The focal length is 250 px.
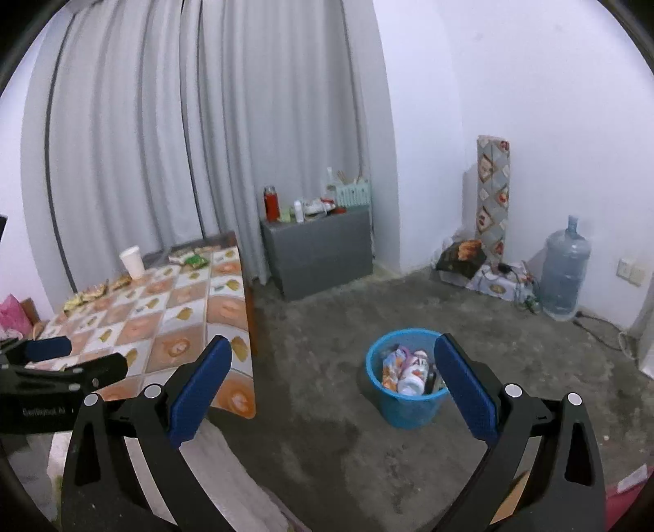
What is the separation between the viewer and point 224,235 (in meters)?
1.108

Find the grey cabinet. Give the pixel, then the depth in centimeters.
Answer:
(319,250), 129.0 centimeters

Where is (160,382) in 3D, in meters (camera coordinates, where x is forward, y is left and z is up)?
(0.237, 0.215, -0.141)

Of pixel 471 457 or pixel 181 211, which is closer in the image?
pixel 471 457

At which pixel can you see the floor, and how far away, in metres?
(327, 319), 1.143 metres

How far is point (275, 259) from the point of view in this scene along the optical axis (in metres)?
1.255

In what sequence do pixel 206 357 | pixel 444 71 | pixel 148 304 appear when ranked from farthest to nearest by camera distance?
pixel 444 71 → pixel 148 304 → pixel 206 357

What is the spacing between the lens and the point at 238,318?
16.25 inches

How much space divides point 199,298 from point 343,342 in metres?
0.670

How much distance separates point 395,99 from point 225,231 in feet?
3.767

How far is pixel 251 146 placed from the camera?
4.008ft

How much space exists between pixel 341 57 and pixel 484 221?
1.343m

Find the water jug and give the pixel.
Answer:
(566,270)

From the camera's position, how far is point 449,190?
1.422m

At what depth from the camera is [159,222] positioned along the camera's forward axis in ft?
3.718

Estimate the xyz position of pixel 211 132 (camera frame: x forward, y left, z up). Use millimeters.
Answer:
(1043, 621, 696)

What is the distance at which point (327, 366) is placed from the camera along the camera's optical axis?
2.863 feet

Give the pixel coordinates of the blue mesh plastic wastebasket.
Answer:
(403, 403)

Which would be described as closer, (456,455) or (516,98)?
(456,455)

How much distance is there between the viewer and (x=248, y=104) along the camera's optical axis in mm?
1113

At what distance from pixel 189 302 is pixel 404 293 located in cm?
106.2
